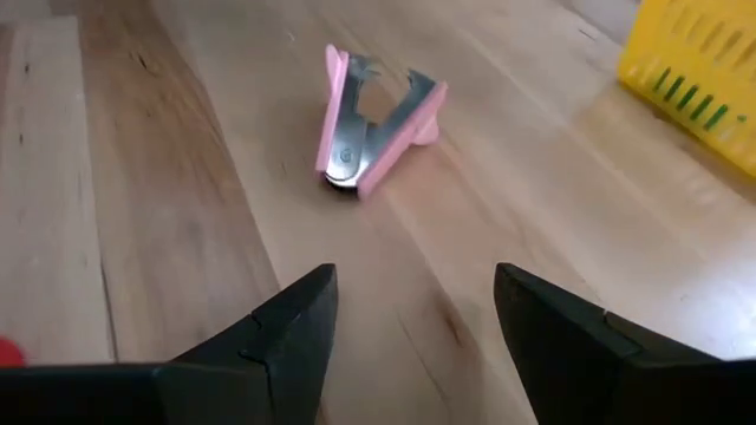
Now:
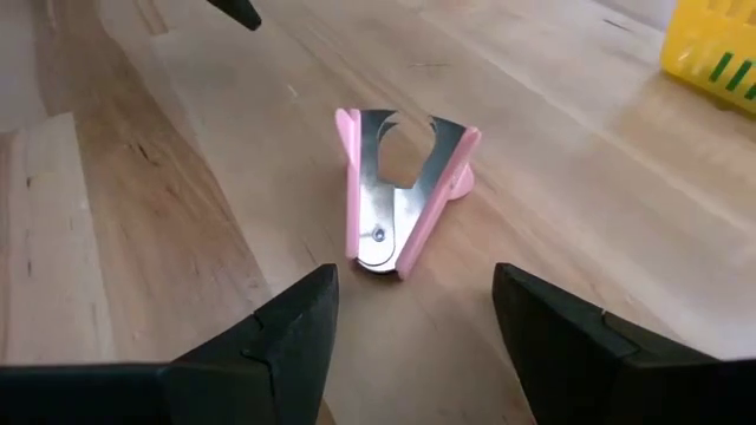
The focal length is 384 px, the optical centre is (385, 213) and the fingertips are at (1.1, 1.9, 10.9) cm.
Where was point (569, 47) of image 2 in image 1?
[543, 46]
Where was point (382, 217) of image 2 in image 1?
[352, 144]
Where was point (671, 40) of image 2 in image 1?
[626, 53]
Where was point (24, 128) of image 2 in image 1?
[26, 21]
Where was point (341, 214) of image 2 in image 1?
[317, 136]
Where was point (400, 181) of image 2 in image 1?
[372, 118]
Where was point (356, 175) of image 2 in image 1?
[336, 102]
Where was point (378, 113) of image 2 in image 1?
[364, 60]
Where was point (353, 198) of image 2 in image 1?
[329, 123]
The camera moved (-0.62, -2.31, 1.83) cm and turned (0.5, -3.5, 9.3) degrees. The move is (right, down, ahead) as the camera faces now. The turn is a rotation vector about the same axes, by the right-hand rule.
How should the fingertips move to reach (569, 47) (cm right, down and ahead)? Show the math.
Same point in image 1: (543, 46)
Lens distortion: small
Without the rotation = (543, 46) rotated by (-0.5, 3.5, -9.3) degrees = (541, 20)
Disparity in x = 541 - 569 = -28 px
Pixels from centre = 541 - 385 = 156 px
Depth = (focal length * move right - pixels from centre * move ahead) / disparity = (384 * (-0.62) - 156 * 1.83) / (-28) = (-238.08 - 285.48) / (-28) = -523.56 / (-28) = 18.7 cm
Right of the camera ≈ 9.1 cm
Down from the camera ≈ -8.2 cm
From the fingertips = (right, down, depth) - fingertips = (9.1, -8.2, 18.7) - (1.1, 1.9, 10.9) = (8.0, -10.1, 7.8) cm
Would closing now pinch that exact spot? no
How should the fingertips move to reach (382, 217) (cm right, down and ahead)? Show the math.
Same point in image 1: (352, 144)
Lens distortion: small
Without the rotation = (352, 144) rotated by (-0.5, 3.5, -9.3) degrees = (365, 152)
Disparity in y = 152 - 217 = -65 px
Pixels from centre = 152 - 213 = -61 px
Depth = (focal length * move down - pixels from centre * move ahead) / disparity = (384 * (-2.31) - (-61) * 1.83) / (-65) = (-887.04 - (-111.63)) / (-65) = -775.41 / (-65) = 11.9 cm
Right of the camera = (x - centre x) * depth / focal length = (382 - 385) * 11.9 / 384 = -0.1 cm
Down from the camera = (y - centre y) * depth / focal length = (217 - 213) * 11.9 / 384 = 0.1 cm
From the fingertips = (right, down, depth) - fingertips = (-0.1, 0.1, 11.9) - (1.1, 1.9, 10.9) = (-1.2, -1.8, 1.0) cm
Would closing now pinch that exact spot? no
